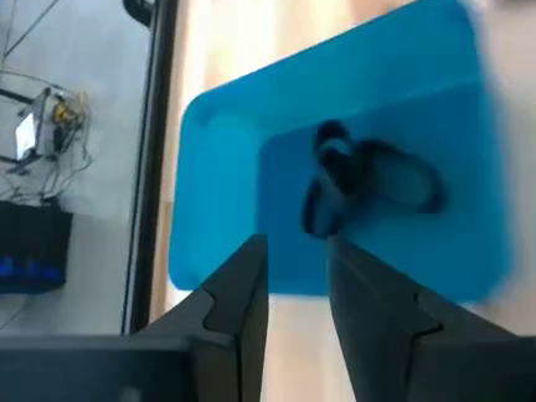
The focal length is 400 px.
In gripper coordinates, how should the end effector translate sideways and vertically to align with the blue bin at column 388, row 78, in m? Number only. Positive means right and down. (+0.060, -0.033)
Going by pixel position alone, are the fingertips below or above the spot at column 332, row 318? above
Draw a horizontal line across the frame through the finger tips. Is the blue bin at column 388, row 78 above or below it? above
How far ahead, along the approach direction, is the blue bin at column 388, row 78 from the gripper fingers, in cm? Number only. 13.3
